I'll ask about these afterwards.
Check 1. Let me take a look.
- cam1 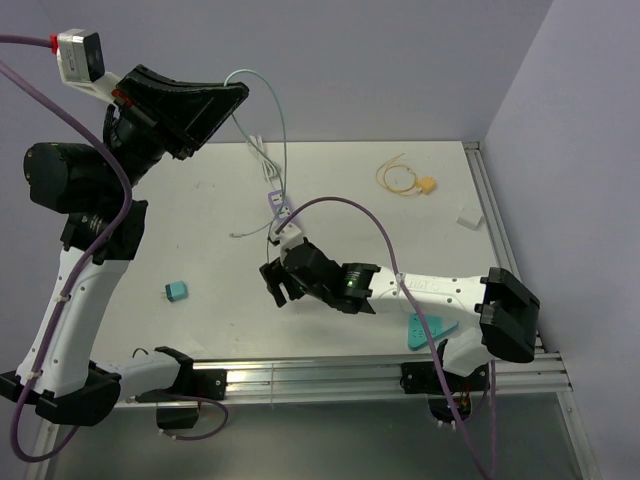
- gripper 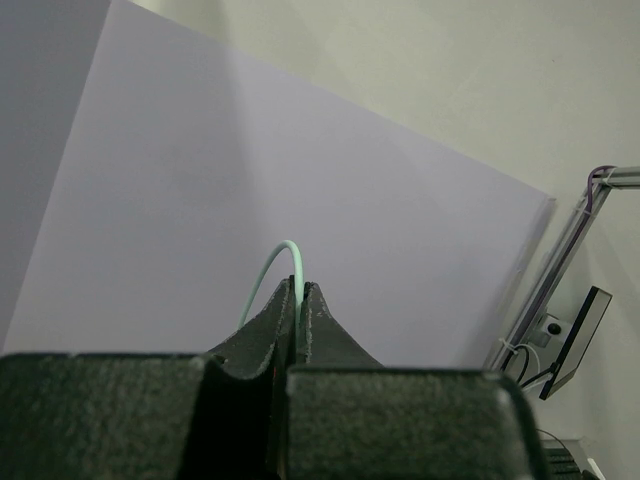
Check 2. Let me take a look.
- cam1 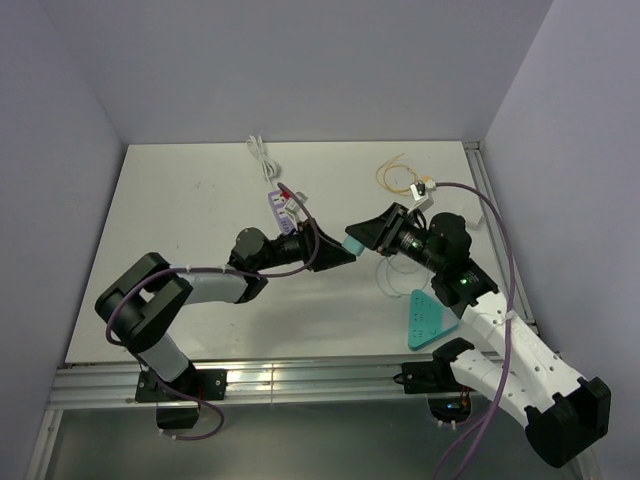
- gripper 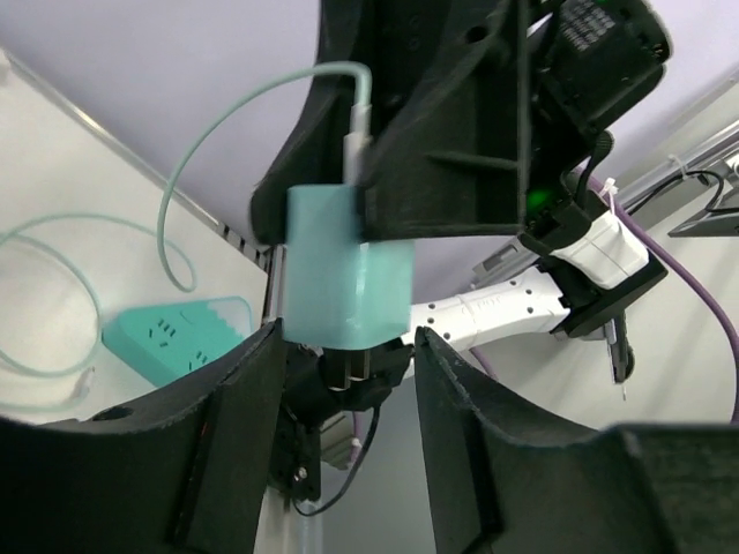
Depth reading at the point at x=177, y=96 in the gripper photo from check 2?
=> 565 mm.
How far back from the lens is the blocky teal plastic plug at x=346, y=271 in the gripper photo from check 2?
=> 114 mm.
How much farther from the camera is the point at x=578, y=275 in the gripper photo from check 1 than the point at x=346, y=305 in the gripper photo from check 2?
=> 784 mm.
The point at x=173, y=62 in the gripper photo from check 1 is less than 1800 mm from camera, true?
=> Yes.
